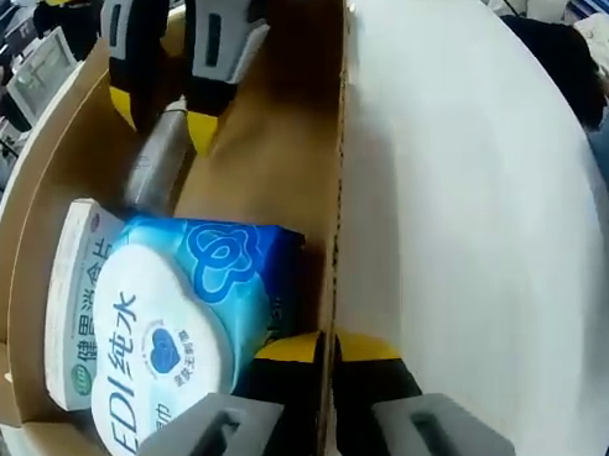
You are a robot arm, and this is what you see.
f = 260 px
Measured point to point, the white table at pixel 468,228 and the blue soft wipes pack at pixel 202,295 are 145 mm apart.
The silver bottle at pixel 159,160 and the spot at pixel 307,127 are 107 mm apart.
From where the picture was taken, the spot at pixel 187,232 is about 102 mm away.
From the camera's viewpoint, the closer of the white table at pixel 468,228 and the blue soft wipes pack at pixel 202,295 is the blue soft wipes pack.
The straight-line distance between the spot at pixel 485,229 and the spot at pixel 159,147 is 221 mm.
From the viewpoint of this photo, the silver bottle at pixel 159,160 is 154 mm away.
